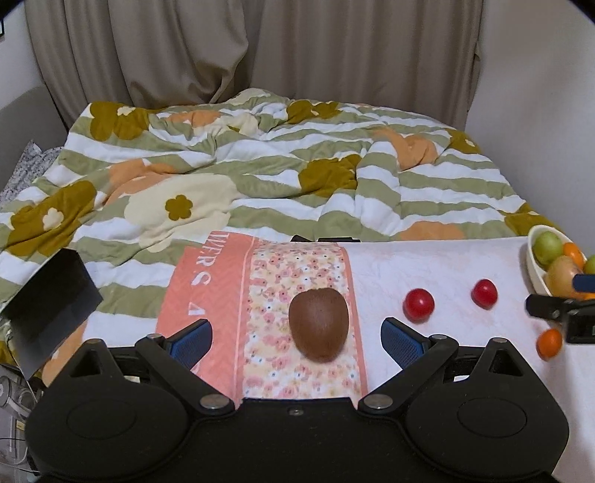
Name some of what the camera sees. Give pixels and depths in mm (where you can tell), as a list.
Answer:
- brown kiwi (319, 324): 227 mm
- black box (52, 297)
- striped floral quilt (260, 167): 718 mm
- small orange (549, 343)

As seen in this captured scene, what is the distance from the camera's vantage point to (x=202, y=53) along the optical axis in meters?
0.852

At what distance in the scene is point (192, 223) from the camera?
605mm

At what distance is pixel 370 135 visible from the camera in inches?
33.00

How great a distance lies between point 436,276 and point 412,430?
287 millimetres

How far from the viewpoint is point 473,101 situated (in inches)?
39.67

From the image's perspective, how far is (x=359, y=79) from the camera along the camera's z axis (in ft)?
3.626

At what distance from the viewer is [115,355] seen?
0.083m

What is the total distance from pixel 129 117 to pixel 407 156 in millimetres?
920

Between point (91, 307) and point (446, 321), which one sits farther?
point (91, 307)

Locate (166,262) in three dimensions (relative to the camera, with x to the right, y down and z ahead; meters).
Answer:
(-0.275, 0.007, 0.541)

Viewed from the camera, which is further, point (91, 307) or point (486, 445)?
point (91, 307)

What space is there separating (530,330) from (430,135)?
0.880 metres

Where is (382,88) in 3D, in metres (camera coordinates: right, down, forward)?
(0.426, -0.854, 1.158)

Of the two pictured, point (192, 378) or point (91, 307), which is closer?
point (192, 378)

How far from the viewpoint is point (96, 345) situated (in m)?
0.080

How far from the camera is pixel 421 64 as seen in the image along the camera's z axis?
3.391 ft

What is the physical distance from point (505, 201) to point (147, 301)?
1017 mm
